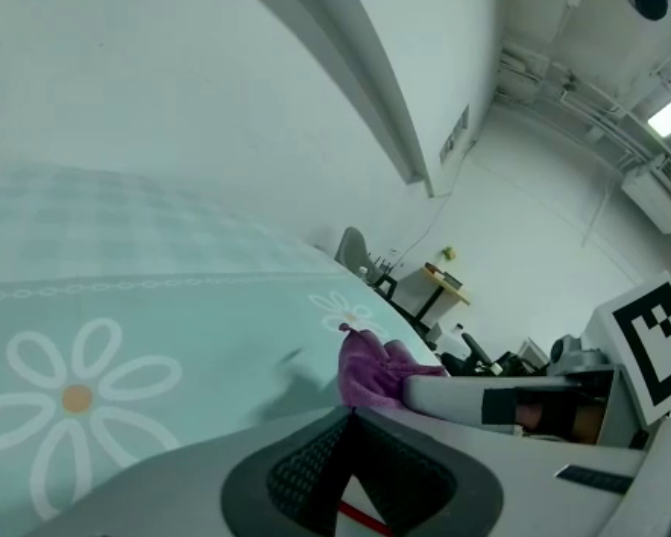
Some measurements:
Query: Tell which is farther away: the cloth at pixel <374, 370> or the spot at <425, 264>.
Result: The spot at <425, 264>
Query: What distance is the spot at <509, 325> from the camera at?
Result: 211.5 cm
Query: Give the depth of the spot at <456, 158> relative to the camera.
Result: 214.6 cm
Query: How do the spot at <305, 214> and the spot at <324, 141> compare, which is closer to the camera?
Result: The spot at <324, 141>
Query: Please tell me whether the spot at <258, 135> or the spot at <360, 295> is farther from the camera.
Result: The spot at <258, 135>
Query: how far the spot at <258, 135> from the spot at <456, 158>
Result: 220.6 cm
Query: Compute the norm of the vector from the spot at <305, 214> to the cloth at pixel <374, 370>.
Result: 108.9 cm
